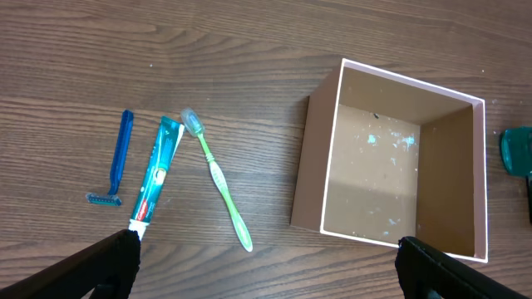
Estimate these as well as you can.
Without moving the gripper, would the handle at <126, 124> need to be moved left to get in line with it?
no

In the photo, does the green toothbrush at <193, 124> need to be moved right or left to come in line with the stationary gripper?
right

